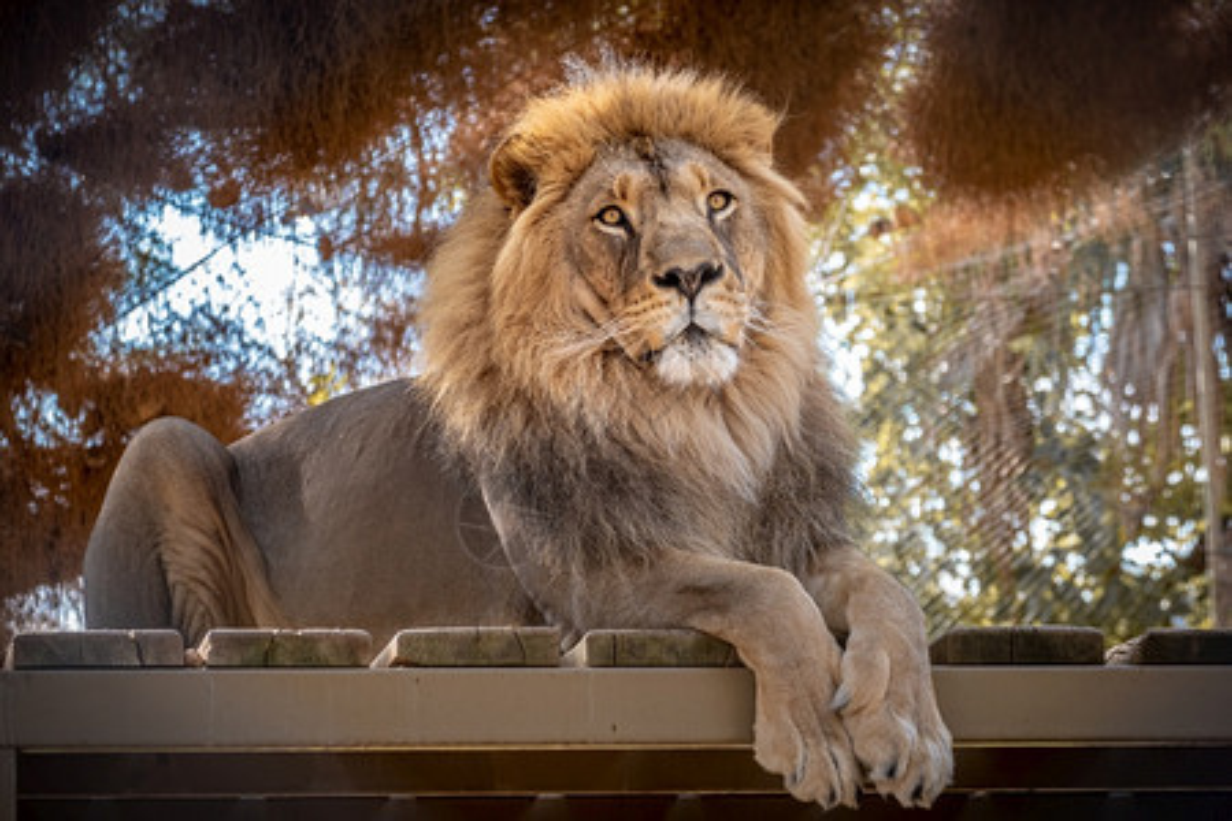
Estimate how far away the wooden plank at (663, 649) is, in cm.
477.7
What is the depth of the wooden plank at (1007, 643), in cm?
485.2
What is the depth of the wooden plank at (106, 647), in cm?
460.9
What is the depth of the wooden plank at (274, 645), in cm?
466.8
